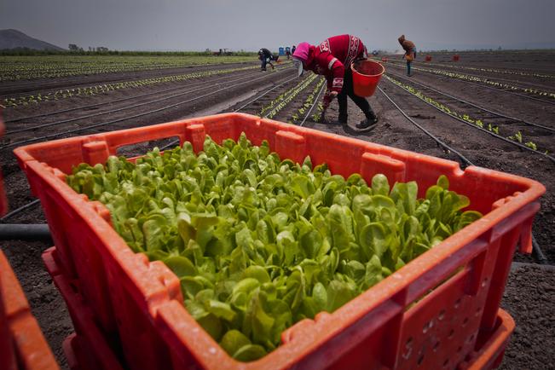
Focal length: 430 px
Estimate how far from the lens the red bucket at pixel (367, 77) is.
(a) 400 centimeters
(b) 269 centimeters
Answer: a
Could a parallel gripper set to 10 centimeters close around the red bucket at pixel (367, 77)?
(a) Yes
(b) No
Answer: b
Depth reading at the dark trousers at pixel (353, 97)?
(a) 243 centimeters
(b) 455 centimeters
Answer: b
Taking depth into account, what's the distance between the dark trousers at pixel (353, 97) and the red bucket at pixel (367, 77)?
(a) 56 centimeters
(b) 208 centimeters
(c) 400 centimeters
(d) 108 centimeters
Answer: a
